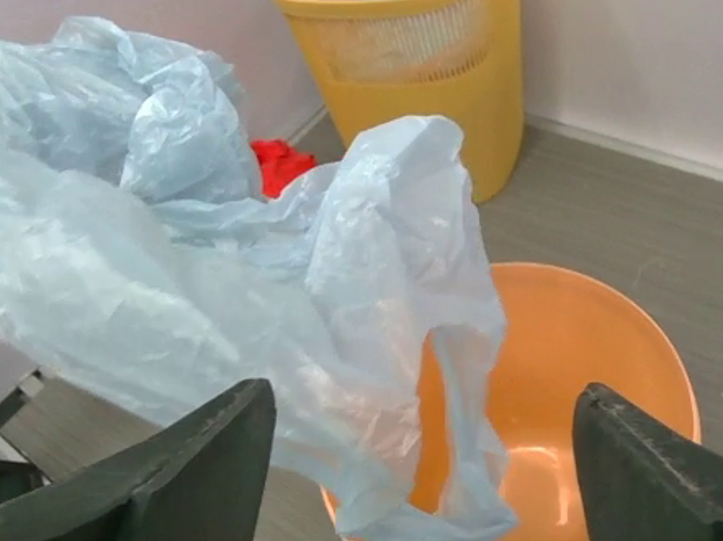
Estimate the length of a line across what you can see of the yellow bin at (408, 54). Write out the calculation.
True size ≈ 23.9 cm
Edge pixels: (305, 54), (520, 54)
Size in pixels = 520 - 305 = 215 px
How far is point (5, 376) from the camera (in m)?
0.889
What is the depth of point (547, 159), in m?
0.911
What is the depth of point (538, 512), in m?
0.642
